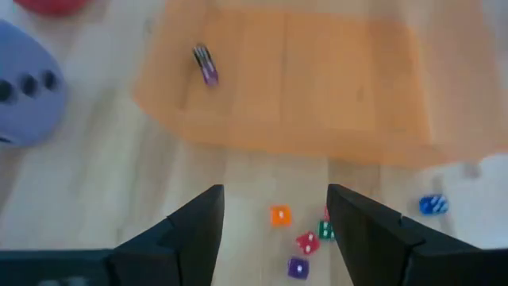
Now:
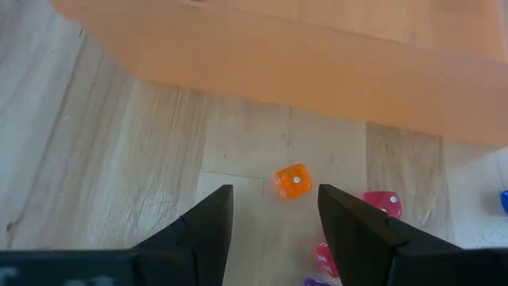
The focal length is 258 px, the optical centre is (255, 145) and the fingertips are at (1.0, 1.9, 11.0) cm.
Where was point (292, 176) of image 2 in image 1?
[278, 211]
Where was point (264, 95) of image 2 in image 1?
[260, 147]
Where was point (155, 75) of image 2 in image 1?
[194, 138]
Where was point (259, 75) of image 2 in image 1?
[256, 139]
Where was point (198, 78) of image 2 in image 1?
[221, 140]
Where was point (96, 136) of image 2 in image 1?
[160, 176]
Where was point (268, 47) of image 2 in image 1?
[259, 130]
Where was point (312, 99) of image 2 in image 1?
[289, 148]
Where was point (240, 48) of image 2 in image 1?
[244, 131]
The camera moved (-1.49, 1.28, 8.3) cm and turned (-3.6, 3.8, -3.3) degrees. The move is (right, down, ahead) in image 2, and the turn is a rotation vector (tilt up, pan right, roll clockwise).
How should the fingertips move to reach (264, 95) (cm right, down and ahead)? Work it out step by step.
Same point in image 1: (260, 147)
Lens distortion: small
Corrected for the turn = (260, 147) rotated by (3.6, -3.8, 3.3) degrees = (243, 131)
Disparity in y = 131 - 95 = 36 px
Pixels from centre = 131 - 145 = -14 px
Depth = (focal length * move down - pixels from centre * move ahead) / disparity = (258 * 1.28 - (-14) * 8.3) / 36 = (330.24 - (-116.2)) / 36 = 446.44 / 36 = 12.4 cm
Right of the camera = (x - centre x) * depth / focal length = (264 - 255) * 12.4 / 258 = 0.4 cm
Down from the camera = (y - centre y) * depth / focal length = (95 - 145) * 12.4 / 258 = -2.4 cm
Offset = (right, down, depth) - fingertips = (0.4, -2.4, 12.4) - (1.0, 1.9, 11.0) = (-0.6, -4.3, 1.4) cm
Would closing now pinch that exact spot? no
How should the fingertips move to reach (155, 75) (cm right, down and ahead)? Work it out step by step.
Same point in image 1: (194, 138)
Lens distortion: small
Corrected for the turn = (194, 138) rotated by (3.6, -3.8, 3.3) degrees = (176, 117)
Disparity in y = 117 - 75 = 42 px
Pixels from centre = 117 - 145 = -28 px
Depth = (focal length * move down - pixels from centre * move ahead) / disparity = (258 * 1.28 - (-28) * 8.3) / 42 = (330.24 - (-232.4)) / 42 = 562.64 / 42 = 13.4 cm
Right of the camera = (x - centre x) * depth / focal length = (155 - 255) * 13.4 / 258 = -5.2 cm
Down from the camera = (y - centre y) * depth / focal length = (75 - 145) * 13.4 / 258 = -3.6 cm
Offset = (right, down, depth) - fingertips = (-5.2, -3.6, 13.4) - (1.0, 1.9, 11.0) = (-6.2, -5.5, 2.4) cm
Would closing now pinch that exact spot? no
